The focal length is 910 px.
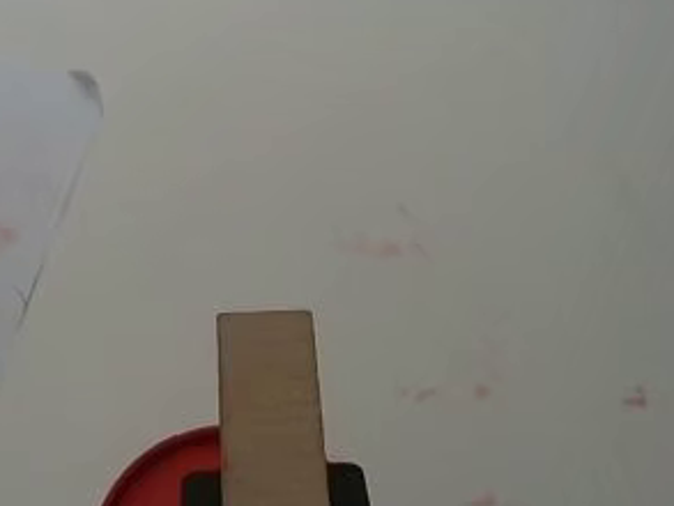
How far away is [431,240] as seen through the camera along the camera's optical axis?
11.33 inches

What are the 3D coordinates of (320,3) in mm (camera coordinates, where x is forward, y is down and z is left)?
(346, -95, 7)

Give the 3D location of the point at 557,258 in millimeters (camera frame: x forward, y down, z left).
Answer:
(289, 2, -68)

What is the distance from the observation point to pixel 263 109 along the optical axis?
0.311 metres

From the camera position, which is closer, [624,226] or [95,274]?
[95,274]

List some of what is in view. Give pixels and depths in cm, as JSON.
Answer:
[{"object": "stamp", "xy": [272, 458], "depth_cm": 16.2}]

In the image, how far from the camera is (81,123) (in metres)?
0.297

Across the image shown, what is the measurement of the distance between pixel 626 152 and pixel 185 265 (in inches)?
6.19

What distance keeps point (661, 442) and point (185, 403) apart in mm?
130

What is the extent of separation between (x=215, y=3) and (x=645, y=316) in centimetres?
18.8

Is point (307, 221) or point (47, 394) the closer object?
point (47, 394)

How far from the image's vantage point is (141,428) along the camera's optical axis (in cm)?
23.5

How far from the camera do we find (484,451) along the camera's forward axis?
0.246m

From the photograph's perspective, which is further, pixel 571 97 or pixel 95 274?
pixel 571 97

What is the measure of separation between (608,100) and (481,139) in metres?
0.053

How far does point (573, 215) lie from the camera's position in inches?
11.81

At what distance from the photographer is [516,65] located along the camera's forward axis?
33.9 cm

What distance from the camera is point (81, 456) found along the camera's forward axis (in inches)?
8.99
